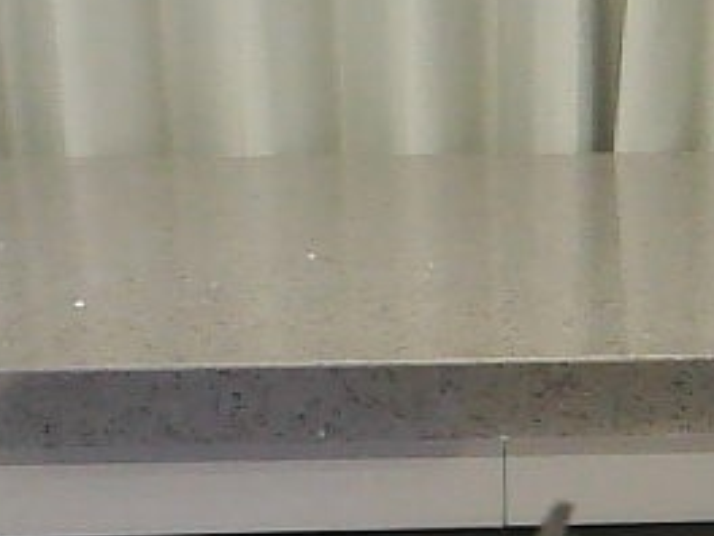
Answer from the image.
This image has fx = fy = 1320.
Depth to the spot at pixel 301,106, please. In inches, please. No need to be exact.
That's 47 in.
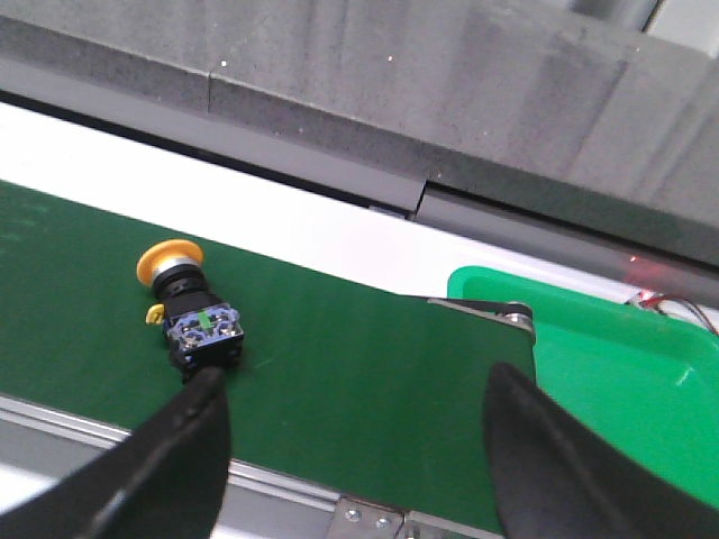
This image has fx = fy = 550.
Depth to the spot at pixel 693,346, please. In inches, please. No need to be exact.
That's 19 in.
